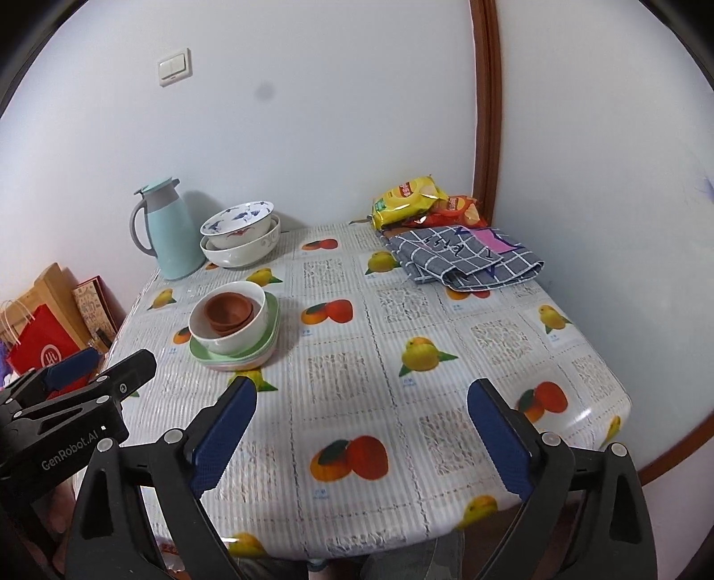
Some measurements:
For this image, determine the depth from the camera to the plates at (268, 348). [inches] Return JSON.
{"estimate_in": 13.9}
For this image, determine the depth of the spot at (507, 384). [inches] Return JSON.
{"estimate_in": 12.5}
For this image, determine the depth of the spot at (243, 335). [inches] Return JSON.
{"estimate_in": 13.0}
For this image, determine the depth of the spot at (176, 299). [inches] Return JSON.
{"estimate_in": 19.4}
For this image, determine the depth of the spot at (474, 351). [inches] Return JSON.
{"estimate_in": 14.4}
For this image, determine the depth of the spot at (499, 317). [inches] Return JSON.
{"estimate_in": 16.0}
